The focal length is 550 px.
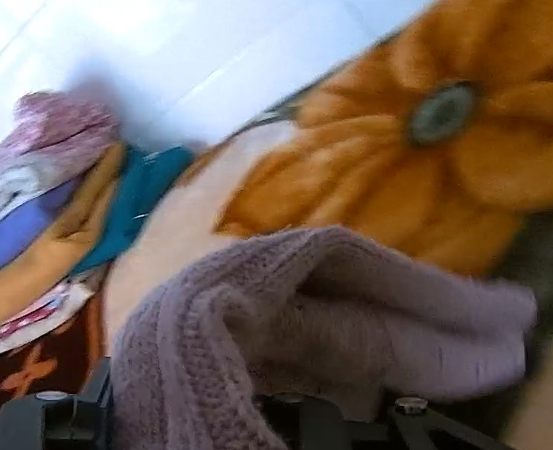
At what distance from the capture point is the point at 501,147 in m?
0.401

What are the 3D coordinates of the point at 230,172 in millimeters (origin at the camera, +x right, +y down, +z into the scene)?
(-54, -63, 664)

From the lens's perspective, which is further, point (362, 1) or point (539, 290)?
point (362, 1)

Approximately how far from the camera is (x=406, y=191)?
450mm

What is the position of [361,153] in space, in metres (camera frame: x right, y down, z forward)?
(0.081, -0.068, 0.525)

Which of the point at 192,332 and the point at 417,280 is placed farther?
the point at 417,280

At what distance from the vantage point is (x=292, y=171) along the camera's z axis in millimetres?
583

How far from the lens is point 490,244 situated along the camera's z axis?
30.9 centimetres

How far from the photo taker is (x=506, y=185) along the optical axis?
35.8 centimetres

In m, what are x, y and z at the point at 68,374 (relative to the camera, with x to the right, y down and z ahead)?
(-0.239, 0.175, 0.605)

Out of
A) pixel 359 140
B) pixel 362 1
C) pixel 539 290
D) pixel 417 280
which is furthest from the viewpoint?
pixel 362 1

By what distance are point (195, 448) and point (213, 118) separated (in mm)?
781

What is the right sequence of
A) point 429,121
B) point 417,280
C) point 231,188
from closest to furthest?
point 417,280 < point 429,121 < point 231,188

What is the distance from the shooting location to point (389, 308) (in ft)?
0.478

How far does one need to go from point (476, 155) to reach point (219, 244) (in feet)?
0.953

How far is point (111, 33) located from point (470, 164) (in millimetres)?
576

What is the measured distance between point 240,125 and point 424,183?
46.2 centimetres

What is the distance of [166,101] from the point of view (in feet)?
2.729

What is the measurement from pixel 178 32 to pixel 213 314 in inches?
28.72

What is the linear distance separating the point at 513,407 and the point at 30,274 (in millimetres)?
619

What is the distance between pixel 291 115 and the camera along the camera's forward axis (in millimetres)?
654

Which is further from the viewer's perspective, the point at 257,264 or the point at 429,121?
the point at 429,121

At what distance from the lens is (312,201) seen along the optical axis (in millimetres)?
535
